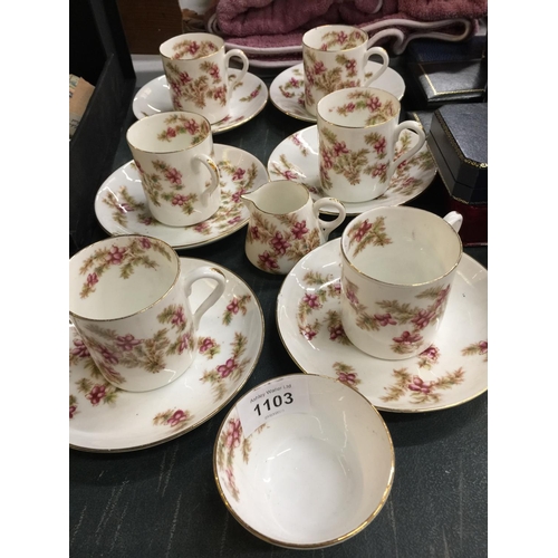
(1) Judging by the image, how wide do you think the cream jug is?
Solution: 6.1 centimeters
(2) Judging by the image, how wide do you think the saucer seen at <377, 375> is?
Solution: 11.5 centimeters
